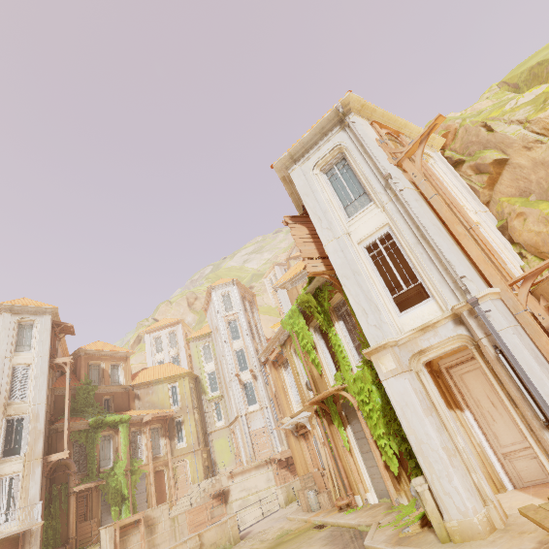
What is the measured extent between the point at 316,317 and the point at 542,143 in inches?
422

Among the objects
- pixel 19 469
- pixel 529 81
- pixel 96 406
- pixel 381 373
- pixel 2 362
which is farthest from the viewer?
pixel 96 406

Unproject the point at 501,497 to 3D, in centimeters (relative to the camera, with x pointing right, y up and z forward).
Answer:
(609, -595, 820)

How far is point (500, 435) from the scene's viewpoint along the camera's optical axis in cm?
893

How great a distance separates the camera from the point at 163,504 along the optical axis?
2490cm

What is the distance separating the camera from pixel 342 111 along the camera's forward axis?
440 inches

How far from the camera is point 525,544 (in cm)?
577

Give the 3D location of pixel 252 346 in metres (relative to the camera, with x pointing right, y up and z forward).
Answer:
(-2.52, -8.56, 37.08)

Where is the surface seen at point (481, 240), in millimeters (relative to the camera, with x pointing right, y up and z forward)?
(6845, 1140, 10019)

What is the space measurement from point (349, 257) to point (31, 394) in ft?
90.7

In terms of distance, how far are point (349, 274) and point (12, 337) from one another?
95.2 feet

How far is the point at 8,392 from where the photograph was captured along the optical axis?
24.0m

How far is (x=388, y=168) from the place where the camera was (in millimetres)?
9973

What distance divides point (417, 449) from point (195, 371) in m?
36.9

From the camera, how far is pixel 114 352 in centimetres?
3625

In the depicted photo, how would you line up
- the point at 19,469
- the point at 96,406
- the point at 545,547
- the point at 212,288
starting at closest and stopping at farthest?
the point at 545,547 → the point at 19,469 → the point at 96,406 → the point at 212,288

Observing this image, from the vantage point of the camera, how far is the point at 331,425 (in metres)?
14.6

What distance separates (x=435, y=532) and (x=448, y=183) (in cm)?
1206

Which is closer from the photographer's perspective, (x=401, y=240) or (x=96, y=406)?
(x=401, y=240)

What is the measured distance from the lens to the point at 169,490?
31246 mm

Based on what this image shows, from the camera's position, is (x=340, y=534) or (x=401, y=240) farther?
(x=340, y=534)

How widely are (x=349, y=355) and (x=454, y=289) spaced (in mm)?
6500

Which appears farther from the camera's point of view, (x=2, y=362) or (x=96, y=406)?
(x=96, y=406)
